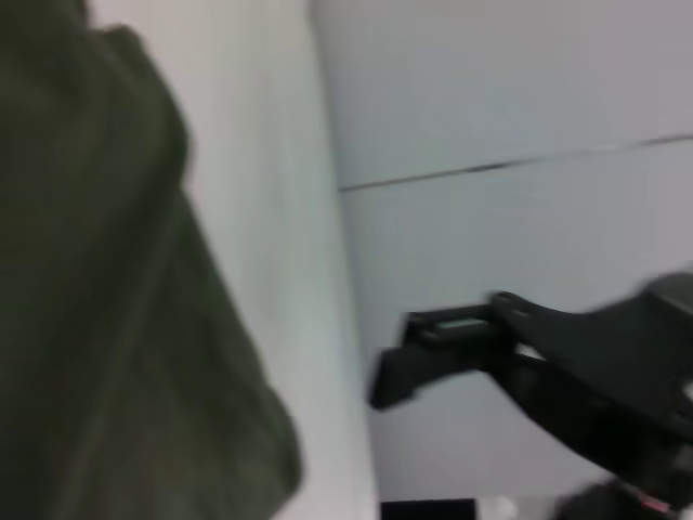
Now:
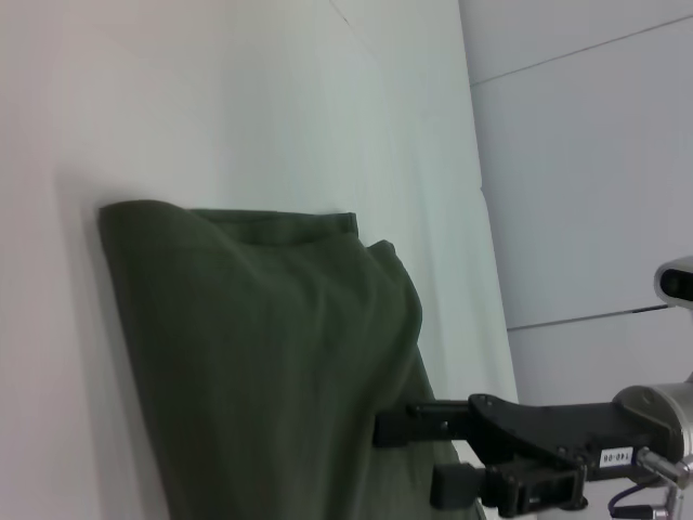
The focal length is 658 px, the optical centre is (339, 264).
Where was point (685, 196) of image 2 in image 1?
[539, 35]
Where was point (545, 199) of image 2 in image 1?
[386, 32]
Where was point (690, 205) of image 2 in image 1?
[543, 46]
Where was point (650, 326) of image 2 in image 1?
[488, 184]
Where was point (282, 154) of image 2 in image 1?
out of view
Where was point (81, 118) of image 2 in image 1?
out of view
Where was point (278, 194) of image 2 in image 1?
out of view
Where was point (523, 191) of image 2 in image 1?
[362, 19]
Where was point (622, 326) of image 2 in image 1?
[460, 184]
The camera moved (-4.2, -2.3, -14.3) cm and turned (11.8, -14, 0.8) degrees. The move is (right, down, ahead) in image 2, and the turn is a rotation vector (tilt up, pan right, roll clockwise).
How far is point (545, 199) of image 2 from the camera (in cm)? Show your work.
Same point in image 1: (386, 32)
Lens distortion: small
Without the rotation = (386, 32) rotated by (-11.8, 14, -0.8) degrees = (545, 168)
Disparity in y = 168 − 199 = -31 px
Pixels from centre = 168 − 264 = -96 px
Depth = (focal length × move down − pixels from centre × move ahead) ÷ disparity = (658 × (-2.3) − (-96) × (-14.3)) ÷ (-31) = (-1513.4 − 1372.8) ÷ (-31) = -2886.2 ÷ (-31) = 93.1 cm
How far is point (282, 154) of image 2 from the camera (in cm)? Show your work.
Same point in image 1: out of view, so can't triangulate
Depth ≈ 39.3 cm
